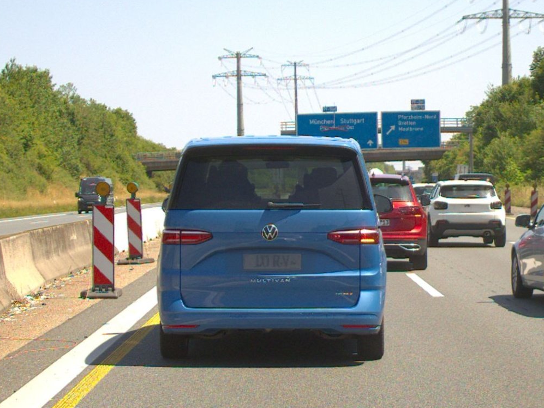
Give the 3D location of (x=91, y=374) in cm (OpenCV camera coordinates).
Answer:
(-140, 132, 1460)

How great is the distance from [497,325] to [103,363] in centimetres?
534

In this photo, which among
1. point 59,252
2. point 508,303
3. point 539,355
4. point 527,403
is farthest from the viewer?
point 59,252

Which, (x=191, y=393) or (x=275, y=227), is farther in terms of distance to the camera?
(x=275, y=227)

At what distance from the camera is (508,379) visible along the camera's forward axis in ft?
46.5

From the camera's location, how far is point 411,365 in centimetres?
1529

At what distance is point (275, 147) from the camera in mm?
14805

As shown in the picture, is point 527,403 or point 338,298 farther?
point 338,298

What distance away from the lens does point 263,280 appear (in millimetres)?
14827

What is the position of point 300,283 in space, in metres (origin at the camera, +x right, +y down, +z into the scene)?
(0.22, 0.63, 14.81)

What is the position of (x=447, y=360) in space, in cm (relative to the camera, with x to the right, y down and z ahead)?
(147, 130, 1563)

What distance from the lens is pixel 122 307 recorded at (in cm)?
2169

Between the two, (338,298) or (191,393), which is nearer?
(191,393)

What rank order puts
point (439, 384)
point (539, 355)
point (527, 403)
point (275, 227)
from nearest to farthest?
1. point (527, 403)
2. point (439, 384)
3. point (275, 227)
4. point (539, 355)

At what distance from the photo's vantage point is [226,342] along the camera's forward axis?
610 inches

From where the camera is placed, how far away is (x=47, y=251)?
89.0ft

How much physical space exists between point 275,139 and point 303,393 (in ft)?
9.55

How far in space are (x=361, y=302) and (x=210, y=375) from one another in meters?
1.35

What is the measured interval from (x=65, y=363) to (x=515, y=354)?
12.7ft

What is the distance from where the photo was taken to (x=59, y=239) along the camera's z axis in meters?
28.5

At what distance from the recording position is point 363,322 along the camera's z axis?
14.8 m

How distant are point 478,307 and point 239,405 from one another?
9776mm

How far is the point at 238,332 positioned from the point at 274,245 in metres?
0.74
